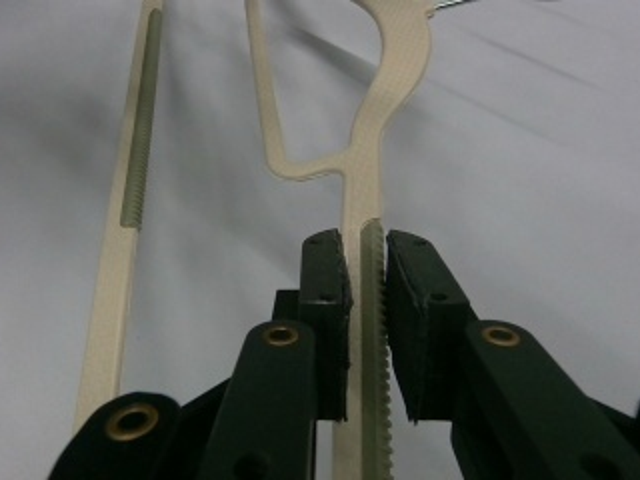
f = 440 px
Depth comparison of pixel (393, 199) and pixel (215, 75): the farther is pixel (215, 75).
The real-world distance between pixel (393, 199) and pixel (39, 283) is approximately 14.7 centimeters.
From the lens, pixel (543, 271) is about 16.4 centimeters away.
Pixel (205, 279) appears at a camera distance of 16.9 centimeters.
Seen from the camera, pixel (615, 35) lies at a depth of 23.0 centimeters.
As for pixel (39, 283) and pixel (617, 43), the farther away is pixel (617, 43).
